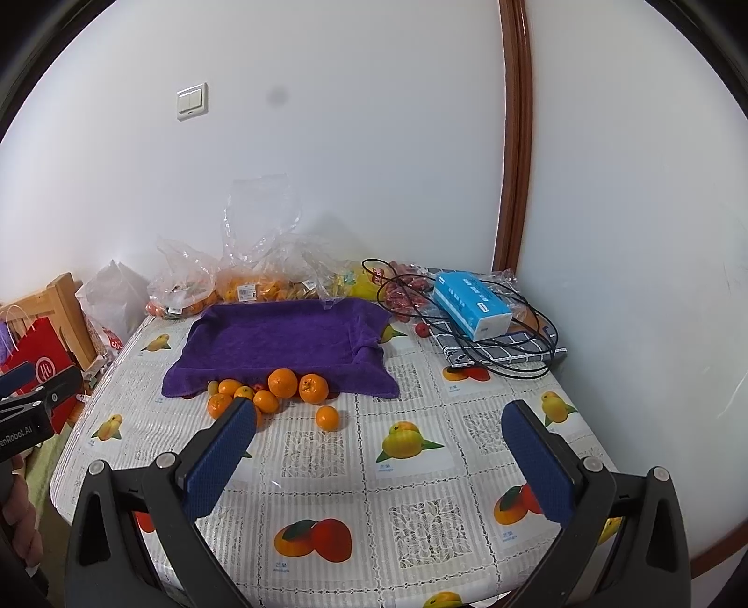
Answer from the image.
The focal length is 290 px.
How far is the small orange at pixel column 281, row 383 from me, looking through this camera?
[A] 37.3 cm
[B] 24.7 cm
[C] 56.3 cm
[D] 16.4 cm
A

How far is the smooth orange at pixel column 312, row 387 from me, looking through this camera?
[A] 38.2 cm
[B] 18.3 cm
A

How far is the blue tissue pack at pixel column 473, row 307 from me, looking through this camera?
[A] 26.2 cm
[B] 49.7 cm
B

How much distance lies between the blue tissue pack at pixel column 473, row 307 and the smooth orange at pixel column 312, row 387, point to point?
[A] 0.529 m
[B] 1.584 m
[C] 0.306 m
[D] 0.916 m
C

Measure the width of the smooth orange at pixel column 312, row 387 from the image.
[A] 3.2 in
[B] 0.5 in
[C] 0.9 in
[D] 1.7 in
D

